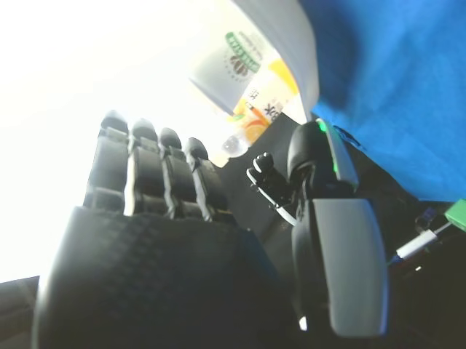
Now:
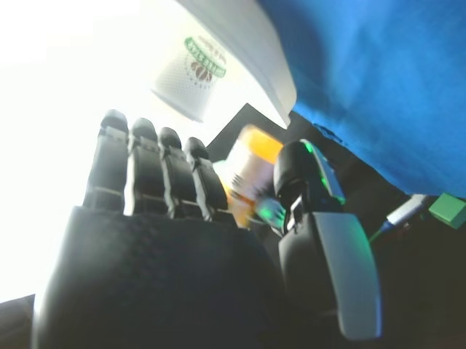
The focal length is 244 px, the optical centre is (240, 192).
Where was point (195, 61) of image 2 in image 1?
[234, 55]
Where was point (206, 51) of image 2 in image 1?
[245, 47]
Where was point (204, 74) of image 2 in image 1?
[241, 68]
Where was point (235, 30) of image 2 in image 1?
[279, 27]
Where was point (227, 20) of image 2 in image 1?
[273, 17]
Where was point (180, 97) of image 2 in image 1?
[217, 88]
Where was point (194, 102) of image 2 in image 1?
[229, 94]
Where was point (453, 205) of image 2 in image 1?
out of view
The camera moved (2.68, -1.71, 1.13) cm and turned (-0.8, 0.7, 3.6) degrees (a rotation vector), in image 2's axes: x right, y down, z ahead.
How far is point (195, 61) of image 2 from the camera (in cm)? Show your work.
In image 1: (234, 55)
Lens distortion: small
Corrected for the turn = (234, 55) rotated by (0.8, -0.7, -3.6) degrees = (222, 51)
Shift in x = 222 - 195 = 27 px
Pixels from centre = 222 - 240 = -18 px
Depth = (focal length * move right - pixels from centre * move ahead) / shift = (244 * 2.68 - (-18) * 1.13) / 27 = (653.92 - (-20.34)) / 27 = 674.26 / 27 = 25.0 cm
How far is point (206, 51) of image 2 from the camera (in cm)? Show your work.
In image 1: (245, 47)
Lens distortion: small
Corrected for the turn = (245, 47) rotated by (0.8, -0.7, -3.6) degrees = (233, 42)
Shift in x = 233 - 206 = 27 px
Pixels from centre = 233 - 240 = -7 px
Depth = (focal length * move right - pixels from centre * move ahead) / shift = (244 * 2.68 - (-7) * 1.13) / 27 = (653.92 - (-7.91)) / 27 = 661.83 / 27 = 24.5 cm
